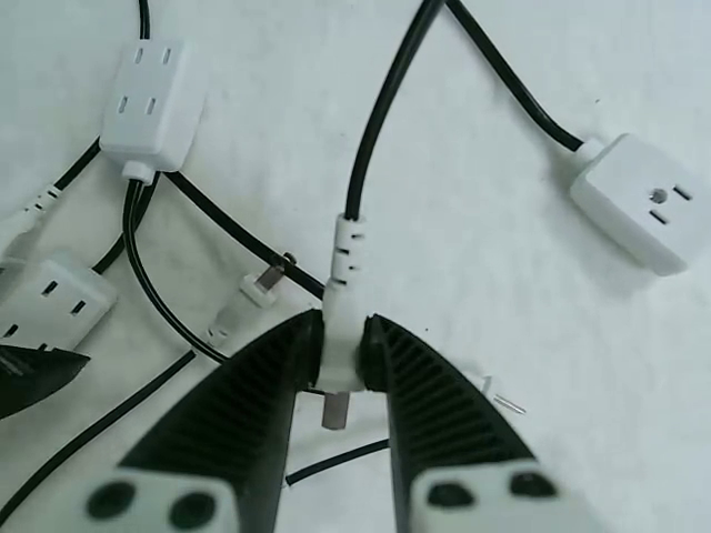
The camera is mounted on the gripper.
What's the distance from my viewpoint to the white two-prong plug at x=341, y=291? 130 millimetres
How distant is the white counter at x=622, y=422 from the point at x=374, y=282? 105 millimetres
camera to the chunkier square outlet at x=639, y=204 longer than camera to the point at x=327, y=341? Return a boolean. true
Could you estimate how far the point at x=467, y=164 is from the camera? 199 millimetres
Need depth of the point at x=74, y=260 from the camera. 205 millimetres
